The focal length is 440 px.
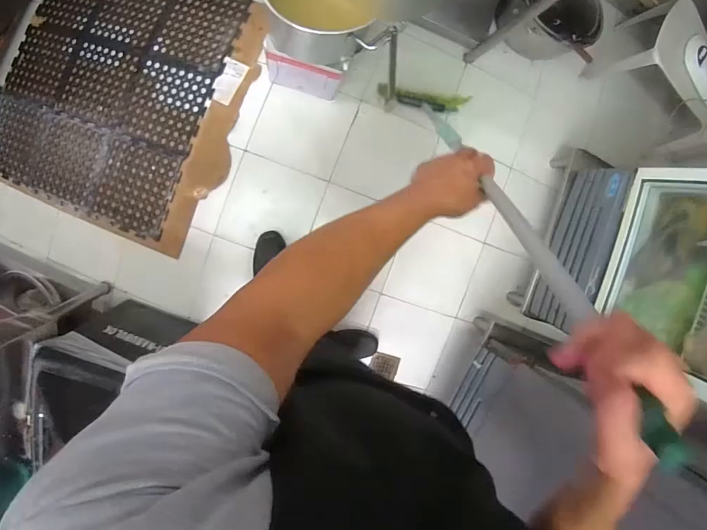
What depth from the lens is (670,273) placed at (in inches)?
38.53

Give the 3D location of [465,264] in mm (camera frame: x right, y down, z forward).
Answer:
(416, -1, 1593)

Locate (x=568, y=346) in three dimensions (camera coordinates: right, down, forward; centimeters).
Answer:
(15.3, 6.0, 28.2)

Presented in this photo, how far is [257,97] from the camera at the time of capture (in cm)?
138.4

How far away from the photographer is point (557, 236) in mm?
1322

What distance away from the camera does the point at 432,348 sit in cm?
162.9

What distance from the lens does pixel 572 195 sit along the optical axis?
52.66 inches

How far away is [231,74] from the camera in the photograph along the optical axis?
1.339 meters

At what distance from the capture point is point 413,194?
1.741ft

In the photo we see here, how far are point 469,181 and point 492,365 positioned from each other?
800 mm

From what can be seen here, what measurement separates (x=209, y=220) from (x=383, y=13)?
0.917 m

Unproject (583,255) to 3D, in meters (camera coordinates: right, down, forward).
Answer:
(0.700, -0.024, 1.198)

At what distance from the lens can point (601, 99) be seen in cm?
154.4

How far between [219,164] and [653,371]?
1.407 m

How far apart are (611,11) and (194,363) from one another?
6.848 feet

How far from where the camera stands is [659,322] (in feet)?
3.244

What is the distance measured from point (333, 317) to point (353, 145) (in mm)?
1157
